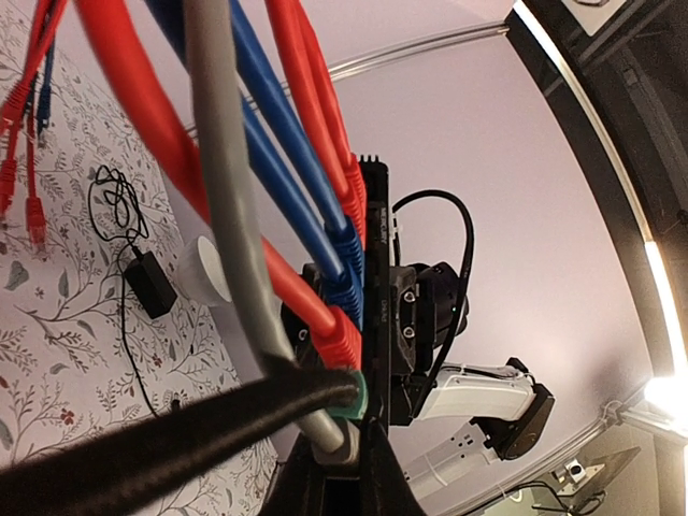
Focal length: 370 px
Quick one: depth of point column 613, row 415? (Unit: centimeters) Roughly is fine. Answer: approximately 65cm
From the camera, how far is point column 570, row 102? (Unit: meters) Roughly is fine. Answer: approximately 1.97m
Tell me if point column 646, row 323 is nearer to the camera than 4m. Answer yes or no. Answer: yes
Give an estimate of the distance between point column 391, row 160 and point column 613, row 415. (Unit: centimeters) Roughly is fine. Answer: approximately 81cm
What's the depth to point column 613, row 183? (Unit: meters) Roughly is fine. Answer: approximately 1.87m
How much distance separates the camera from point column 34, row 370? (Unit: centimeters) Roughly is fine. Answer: approximately 19cm
